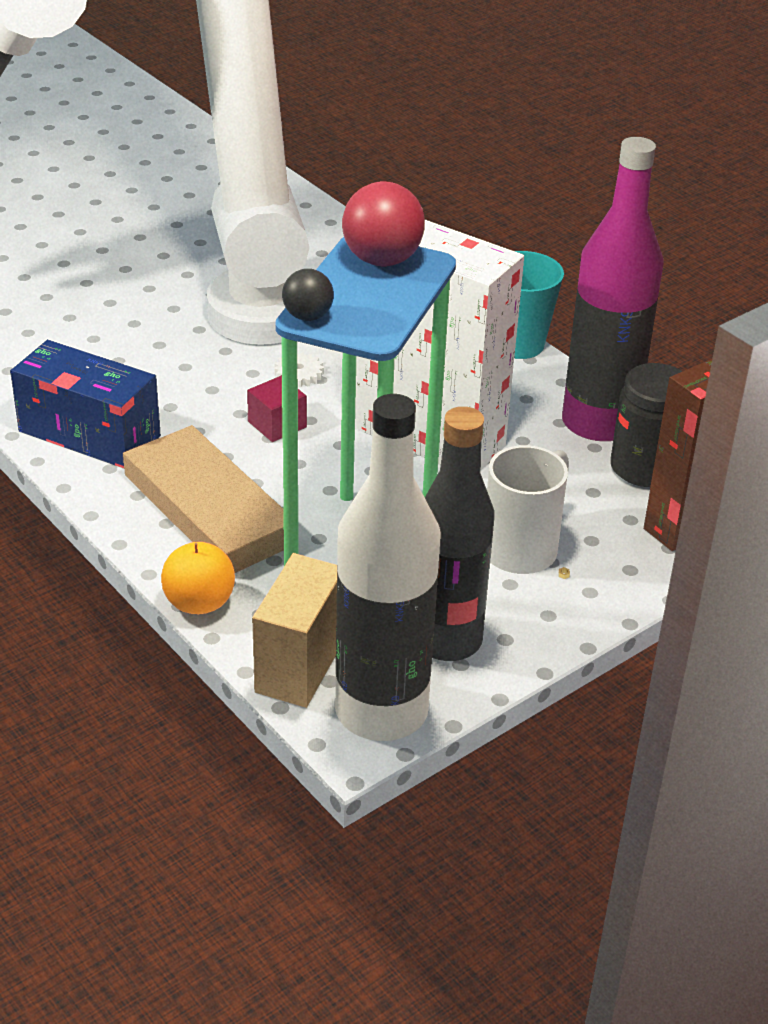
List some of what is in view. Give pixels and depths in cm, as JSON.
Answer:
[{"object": "ball", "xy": [307, 294], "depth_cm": 123.3}, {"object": "bottle", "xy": [386, 587], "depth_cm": 119.3}]

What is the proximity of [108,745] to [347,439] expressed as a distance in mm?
1092

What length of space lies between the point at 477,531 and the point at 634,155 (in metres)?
0.391

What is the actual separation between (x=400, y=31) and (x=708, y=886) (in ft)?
12.210

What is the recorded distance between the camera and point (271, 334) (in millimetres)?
1708

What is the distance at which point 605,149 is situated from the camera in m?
3.914

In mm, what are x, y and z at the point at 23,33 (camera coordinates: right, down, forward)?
(-314, -417, 1426)

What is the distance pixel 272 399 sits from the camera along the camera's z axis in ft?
5.170

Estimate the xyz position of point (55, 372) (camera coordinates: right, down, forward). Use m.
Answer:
(-0.310, -0.132, 1.544)

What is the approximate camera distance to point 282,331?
1253 millimetres

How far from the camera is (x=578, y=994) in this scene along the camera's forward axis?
2.117m

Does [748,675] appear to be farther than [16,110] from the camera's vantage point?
No

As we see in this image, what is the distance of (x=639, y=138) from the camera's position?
145.4 cm

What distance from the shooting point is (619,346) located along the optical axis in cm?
153.7

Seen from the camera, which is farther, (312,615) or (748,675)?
(312,615)

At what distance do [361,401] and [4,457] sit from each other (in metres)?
0.347

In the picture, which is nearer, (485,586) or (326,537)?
(485,586)

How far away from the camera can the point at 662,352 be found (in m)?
3.258
